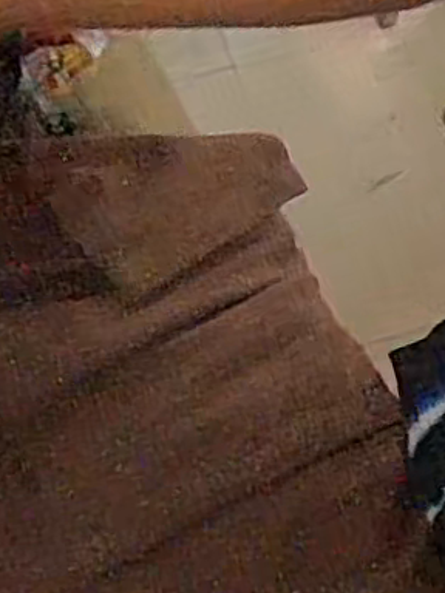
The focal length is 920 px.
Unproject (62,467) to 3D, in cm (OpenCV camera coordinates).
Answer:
(-9.4, 10.0, 53.6)

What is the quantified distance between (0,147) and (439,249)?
1.224 m

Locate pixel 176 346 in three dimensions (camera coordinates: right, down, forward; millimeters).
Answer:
(-28, 31, 566)

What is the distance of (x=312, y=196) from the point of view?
1.609 metres

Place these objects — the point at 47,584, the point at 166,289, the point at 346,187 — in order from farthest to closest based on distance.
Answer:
the point at 346,187, the point at 166,289, the point at 47,584

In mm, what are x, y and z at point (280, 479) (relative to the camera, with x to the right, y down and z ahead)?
(34, 108, 543)

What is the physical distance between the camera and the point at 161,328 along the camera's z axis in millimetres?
568

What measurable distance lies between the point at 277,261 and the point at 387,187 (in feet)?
3.467

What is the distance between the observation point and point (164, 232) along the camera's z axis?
1.914 feet

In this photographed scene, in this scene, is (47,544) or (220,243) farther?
(220,243)

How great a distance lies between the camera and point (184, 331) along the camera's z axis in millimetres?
570

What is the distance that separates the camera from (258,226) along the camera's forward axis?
0.603m

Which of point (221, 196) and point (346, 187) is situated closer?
point (221, 196)

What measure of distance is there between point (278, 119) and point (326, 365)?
1048mm

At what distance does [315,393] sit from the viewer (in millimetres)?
569

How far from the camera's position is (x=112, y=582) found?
52.0 centimetres

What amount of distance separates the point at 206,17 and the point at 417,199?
47.66 inches

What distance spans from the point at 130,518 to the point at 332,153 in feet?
3.786

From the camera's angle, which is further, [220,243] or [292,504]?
[220,243]

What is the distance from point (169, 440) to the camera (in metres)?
0.546

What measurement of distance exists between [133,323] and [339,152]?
110.2 cm

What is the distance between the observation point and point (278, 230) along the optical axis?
0.605 m

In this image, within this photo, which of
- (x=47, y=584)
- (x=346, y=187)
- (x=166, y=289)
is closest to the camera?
(x=47, y=584)
